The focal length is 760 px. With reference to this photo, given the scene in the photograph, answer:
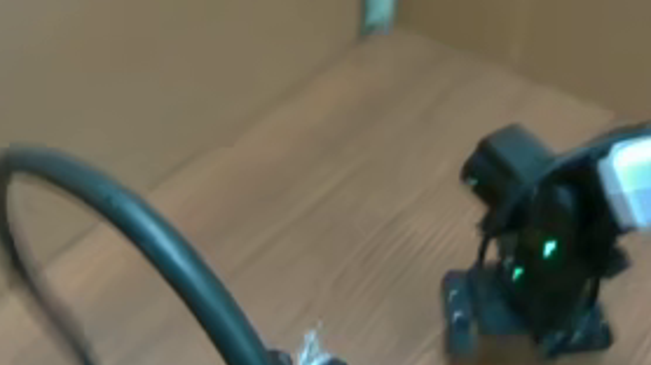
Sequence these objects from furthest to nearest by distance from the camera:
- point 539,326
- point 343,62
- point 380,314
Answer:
point 343,62
point 380,314
point 539,326

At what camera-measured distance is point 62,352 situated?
742mm

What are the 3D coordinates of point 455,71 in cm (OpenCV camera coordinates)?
(18.8, -16.2, 110.1)

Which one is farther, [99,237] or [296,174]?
[296,174]

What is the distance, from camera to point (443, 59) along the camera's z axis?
1121mm

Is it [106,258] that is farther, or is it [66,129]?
[106,258]

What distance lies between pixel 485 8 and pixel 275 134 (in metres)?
0.357

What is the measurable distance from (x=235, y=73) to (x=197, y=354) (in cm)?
35.8

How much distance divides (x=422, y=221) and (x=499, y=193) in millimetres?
270

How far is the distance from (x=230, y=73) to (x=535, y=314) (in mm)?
477

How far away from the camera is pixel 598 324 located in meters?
0.666

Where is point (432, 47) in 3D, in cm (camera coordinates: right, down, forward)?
(16.1, -20.5, 114.8)

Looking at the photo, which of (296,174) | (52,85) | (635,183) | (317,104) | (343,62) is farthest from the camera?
(343,62)

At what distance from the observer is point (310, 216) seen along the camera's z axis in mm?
887

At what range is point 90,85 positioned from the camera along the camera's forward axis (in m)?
0.746

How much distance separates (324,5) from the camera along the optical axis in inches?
41.04

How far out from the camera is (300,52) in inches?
41.19

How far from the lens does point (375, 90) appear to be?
1066 millimetres

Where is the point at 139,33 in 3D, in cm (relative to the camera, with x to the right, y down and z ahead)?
(-19.2, -15.3, 77.0)

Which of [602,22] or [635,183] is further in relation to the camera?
[602,22]

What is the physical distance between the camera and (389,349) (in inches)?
29.70

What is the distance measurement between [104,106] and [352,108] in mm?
370

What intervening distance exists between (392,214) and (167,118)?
282 mm
